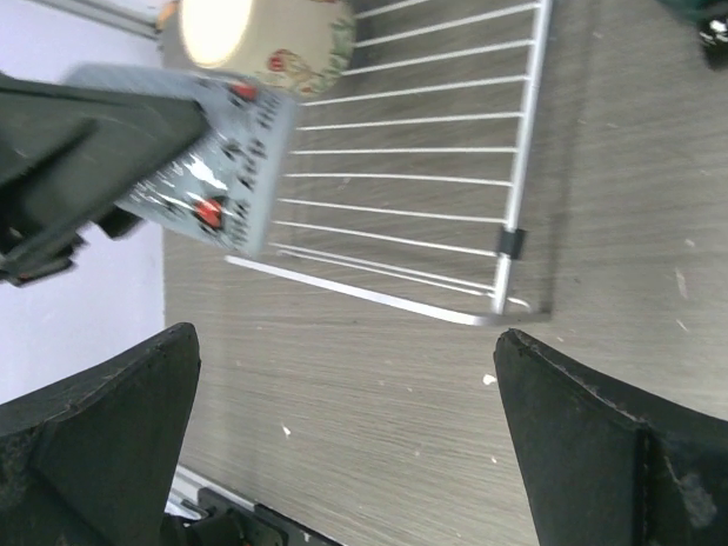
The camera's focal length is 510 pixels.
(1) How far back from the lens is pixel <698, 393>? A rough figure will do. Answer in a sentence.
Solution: The camera is 305mm from pixel <698, 393>.
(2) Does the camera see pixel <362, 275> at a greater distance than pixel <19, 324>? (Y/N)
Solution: N
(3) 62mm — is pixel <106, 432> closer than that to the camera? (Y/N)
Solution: N
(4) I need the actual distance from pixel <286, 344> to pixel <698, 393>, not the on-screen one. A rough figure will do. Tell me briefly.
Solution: ~406mm
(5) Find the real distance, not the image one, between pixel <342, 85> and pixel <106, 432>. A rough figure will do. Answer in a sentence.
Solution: It's about 485mm.
